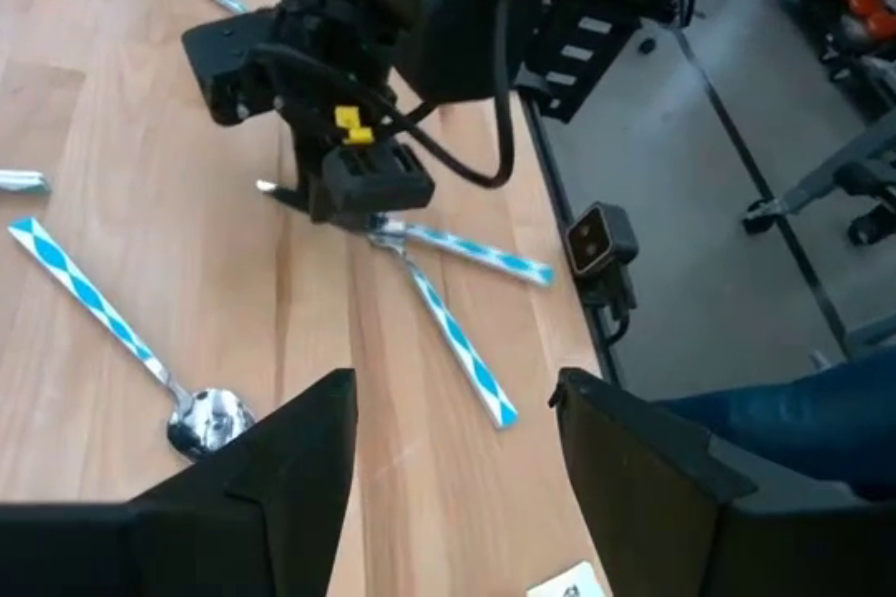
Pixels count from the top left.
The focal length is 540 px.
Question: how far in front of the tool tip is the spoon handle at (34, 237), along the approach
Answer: Approx. 8.1 in

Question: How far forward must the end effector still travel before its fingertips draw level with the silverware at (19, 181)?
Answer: Approx. 9.0 in

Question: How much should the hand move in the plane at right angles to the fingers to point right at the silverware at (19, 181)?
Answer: Left: 9.8 in, up: 0.6 in

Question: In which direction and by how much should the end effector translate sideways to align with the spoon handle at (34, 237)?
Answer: Left: 9.0 in

